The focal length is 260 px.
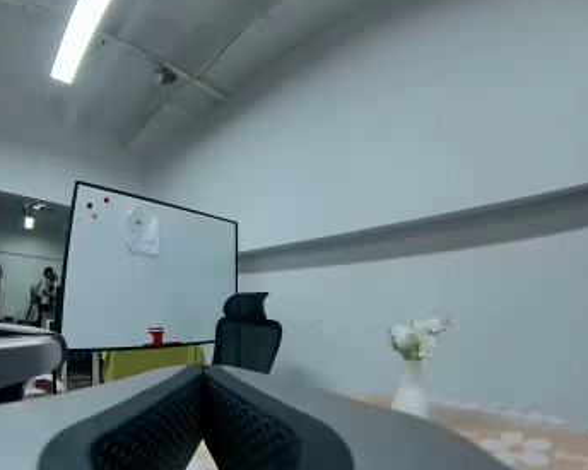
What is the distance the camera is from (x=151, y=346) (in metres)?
1.227

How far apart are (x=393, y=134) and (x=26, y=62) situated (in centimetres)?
349.3

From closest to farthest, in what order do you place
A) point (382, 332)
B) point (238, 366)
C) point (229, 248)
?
point (238, 366)
point (382, 332)
point (229, 248)

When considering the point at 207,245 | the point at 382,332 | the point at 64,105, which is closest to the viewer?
the point at 382,332

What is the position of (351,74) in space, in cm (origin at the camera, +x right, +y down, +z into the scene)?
(43.3, -106.1, 164.9)

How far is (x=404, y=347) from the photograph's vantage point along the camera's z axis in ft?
2.170

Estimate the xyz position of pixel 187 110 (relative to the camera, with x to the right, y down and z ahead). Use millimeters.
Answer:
(-1077, -1376, 2461)

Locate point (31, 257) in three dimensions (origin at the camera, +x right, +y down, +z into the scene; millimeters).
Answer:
(-4801, 398, 3163)

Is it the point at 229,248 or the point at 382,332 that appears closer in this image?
the point at 382,332

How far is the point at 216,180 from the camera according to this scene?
2283 mm

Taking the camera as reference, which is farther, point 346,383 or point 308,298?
point 308,298

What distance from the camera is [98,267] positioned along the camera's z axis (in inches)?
41.50

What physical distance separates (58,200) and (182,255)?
81.77 inches

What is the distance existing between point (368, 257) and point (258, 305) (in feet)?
2.304

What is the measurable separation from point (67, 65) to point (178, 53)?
41.13 inches

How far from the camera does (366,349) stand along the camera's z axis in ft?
4.800

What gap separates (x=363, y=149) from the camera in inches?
60.68

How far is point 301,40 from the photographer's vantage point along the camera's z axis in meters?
1.919

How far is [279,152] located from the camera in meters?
1.906

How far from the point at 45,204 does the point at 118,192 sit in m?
1.990

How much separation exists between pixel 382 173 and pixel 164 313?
4.845 ft

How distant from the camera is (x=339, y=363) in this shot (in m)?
1.529

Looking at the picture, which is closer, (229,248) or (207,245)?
(207,245)
